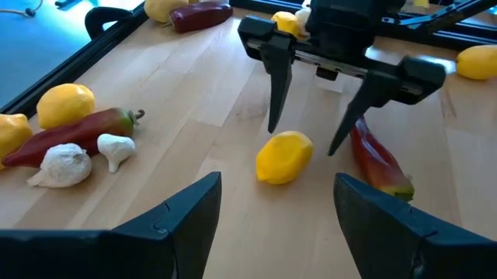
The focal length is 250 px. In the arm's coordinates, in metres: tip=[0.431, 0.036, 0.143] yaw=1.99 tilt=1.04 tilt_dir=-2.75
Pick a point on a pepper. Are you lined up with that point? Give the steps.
Pepper: at (375, 159)
Going straight down, the gripper lands at: (255, 268)
Gap right in the picture ~ 0.127 m
Gap up in the picture ~ 0.099 m
Picture right, in the arm's axes = (cos(yaw), sin(yaw)) = (cos(1.99), sin(1.99)) = (-0.407, 0.913)
Picture up, in the arm's axes = (-sin(yaw), cos(yaw)) = (-0.913, -0.407)
Move = gap right * picture right + gap up * picture up = 0.127 * (-0.407, 0.913) + 0.099 * (-0.913, -0.407) = (-0.142, 0.076) m
Target = tip + move = (0.431, 0.036) + (-0.142, 0.076) = (0.289, 0.112) m
Length of the move = sqrt((-0.142)**2 + 0.076**2) = 0.161 m
Lined up (within 0.02 m)? 0.161 >= 0.02, so no
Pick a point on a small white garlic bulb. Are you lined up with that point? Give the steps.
Small white garlic bulb: at (116, 146)
Going straight down, the gripper lands at: (255, 268)
Gap right in the picture ~ -0.150 m
Gap up in the picture ~ 0.112 m
Picture right, in the arm's axes = (cos(yaw), sin(yaw)) = (cos(1.99), sin(1.99)) = (-0.407, 0.913)
Picture up, in the arm's axes = (-sin(yaw), cos(yaw)) = (-0.913, -0.407)
Move = gap right * picture right + gap up * picture up = -0.150 * (-0.407, 0.913) + 0.112 * (-0.913, -0.407) = (-0.041, -0.183) m
Target = tip + move = (0.431, 0.036) + (-0.041, -0.183) = (0.390, -0.147) m
Length of the move = sqrt((-0.041)**2 + (-0.183)**2) = 0.188 m
Lined up (within 0.02 m)? 0.188 >= 0.02, so no
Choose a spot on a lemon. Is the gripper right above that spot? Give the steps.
Lemon: at (66, 104)
Going straight down, the gripper lands at: (255, 268)
Gap right in the picture ~ -0.219 m
Gap up in the picture ~ 0.162 m
Picture right, in the arm's axes = (cos(yaw), sin(yaw)) = (cos(1.99), sin(1.99)) = (-0.407, 0.913)
Picture up, in the arm's axes = (-sin(yaw), cos(yaw)) = (-0.913, -0.407)
Move = gap right * picture right + gap up * picture up = -0.219 * (-0.407, 0.913) + 0.162 * (-0.913, -0.407) = (-0.059, -0.266) m
Target = tip + move = (0.431, 0.036) + (-0.059, -0.266) = (0.372, -0.230) m
Length of the move = sqrt((-0.059)**2 + (-0.266)**2) = 0.272 m
Lined up (within 0.02 m)? 0.272 >= 0.02, so no
